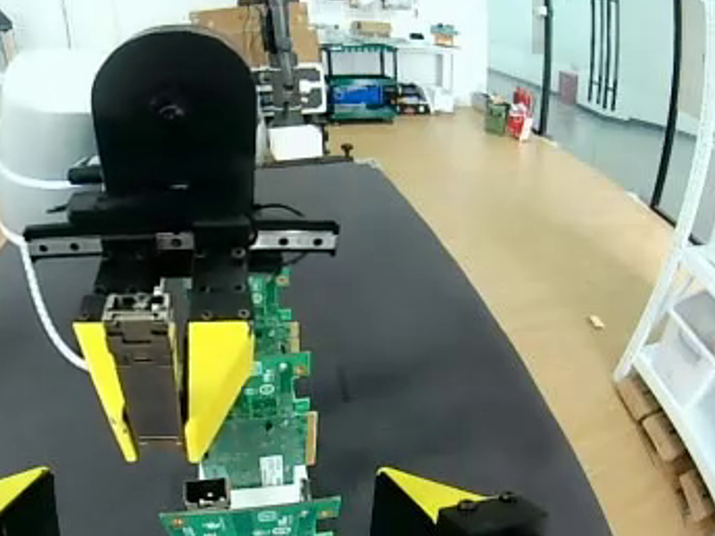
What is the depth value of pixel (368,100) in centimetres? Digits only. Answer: 383.5
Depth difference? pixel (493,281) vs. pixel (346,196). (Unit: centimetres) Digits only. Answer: 114.6
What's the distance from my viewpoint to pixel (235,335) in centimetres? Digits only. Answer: 14.2
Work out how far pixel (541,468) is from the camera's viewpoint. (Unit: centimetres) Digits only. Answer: 30.7
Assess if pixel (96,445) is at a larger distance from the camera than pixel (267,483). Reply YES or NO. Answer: YES
